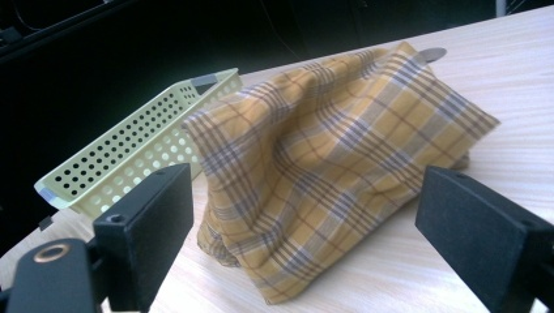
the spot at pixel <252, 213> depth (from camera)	169 millimetres.
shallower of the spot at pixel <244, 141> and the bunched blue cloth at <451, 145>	Not in frame.
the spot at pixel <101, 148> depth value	487 millimetres.
